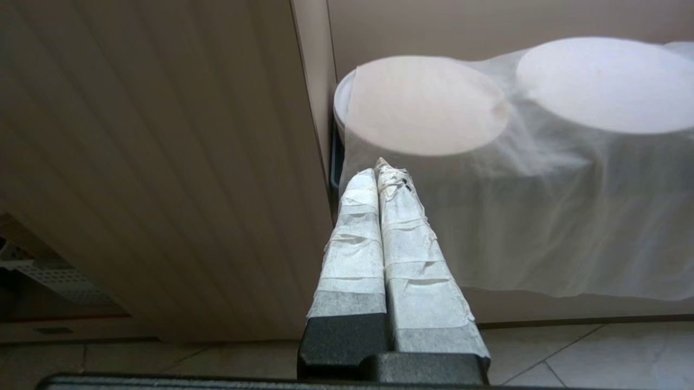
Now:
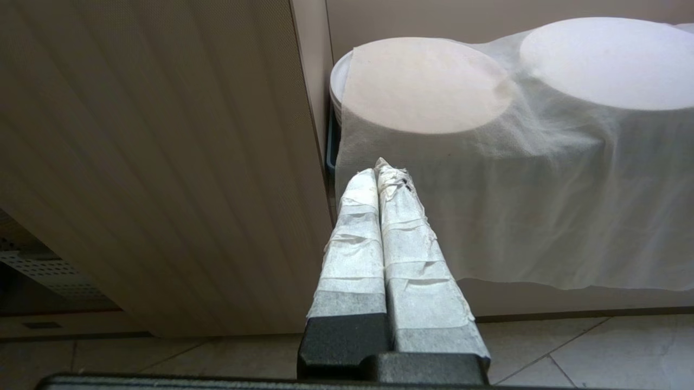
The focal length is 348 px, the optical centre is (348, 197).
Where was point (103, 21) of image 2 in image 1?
[126, 59]
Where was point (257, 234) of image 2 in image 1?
[265, 248]
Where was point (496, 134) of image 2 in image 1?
[493, 155]
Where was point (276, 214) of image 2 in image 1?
[283, 229]
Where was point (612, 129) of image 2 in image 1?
[602, 150]
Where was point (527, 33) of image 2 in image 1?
[524, 53]
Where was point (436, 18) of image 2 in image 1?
[436, 35]
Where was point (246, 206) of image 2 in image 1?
[255, 222]
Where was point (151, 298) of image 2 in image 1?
[161, 306]
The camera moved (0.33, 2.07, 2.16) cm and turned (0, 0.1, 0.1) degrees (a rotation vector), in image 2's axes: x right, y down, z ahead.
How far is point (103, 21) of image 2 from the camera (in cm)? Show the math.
Same point in image 1: (126, 59)
Lens distortion: small
Corrected for the turn = (126, 59) rotated by (0, -0.1, -0.1) degrees = (125, 59)
Disparity in y = 59 - 21 = 38 px
Pixels from centre = 59 - 197 = -138 px
Depth = (focal length * move down - pixels from centre * move ahead) / disparity = (348 * 2.07 - (-138) * 2.16) / 38 = (720.36 - (-298.08)) / 38 = 1018.44 / 38 = 26.8 cm
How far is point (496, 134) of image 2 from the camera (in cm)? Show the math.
Same point in image 1: (493, 155)
Lens distortion: small
Corrected for the turn = (493, 155) rotated by (0, -0.1, -0.1) degrees = (492, 155)
Disparity in y = 155 - 134 = 21 px
Pixels from centre = 155 - 197 = -42 px
Depth = (focal length * move down - pixels from centre * move ahead) / disparity = (348 * 2.07 - (-42) * 2.16) / 21 = (720.36 - (-90.72)) / 21 = 811.08 / 21 = 38.6 cm
